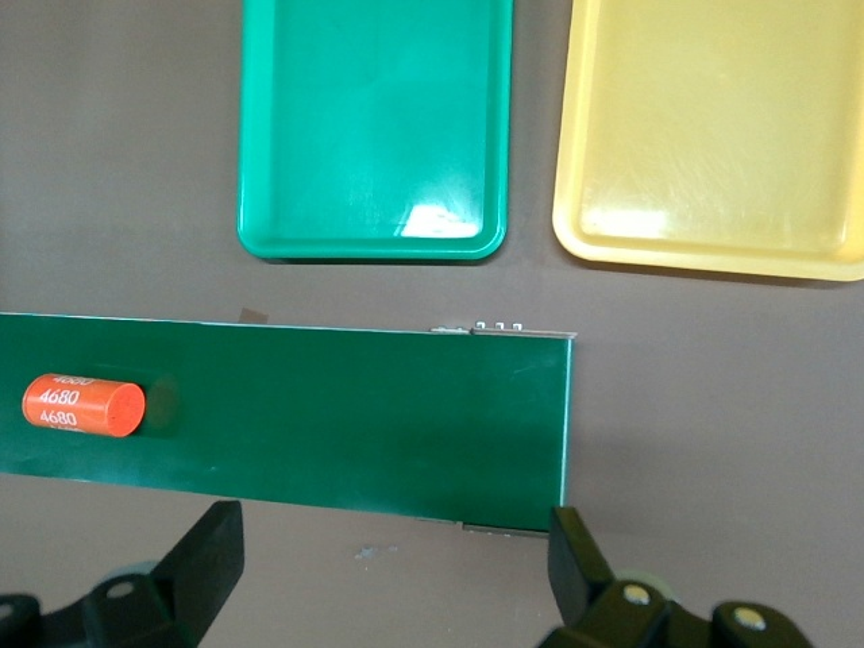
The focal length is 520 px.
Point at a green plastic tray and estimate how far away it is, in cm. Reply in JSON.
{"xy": [375, 107], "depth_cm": 49.4}
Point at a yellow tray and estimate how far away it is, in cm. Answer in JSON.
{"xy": [712, 151], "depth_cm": 44.3}
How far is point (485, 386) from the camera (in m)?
0.41
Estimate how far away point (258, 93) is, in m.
0.50
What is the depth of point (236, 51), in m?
0.52
